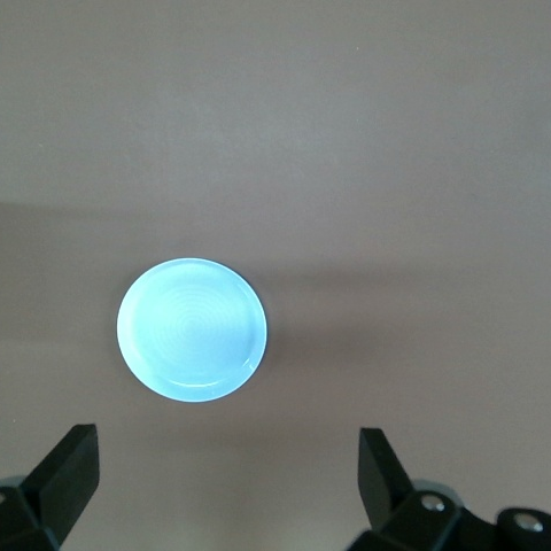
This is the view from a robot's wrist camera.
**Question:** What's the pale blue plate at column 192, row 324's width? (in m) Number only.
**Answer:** 0.187

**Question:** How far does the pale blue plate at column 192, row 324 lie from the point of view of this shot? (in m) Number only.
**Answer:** 0.564

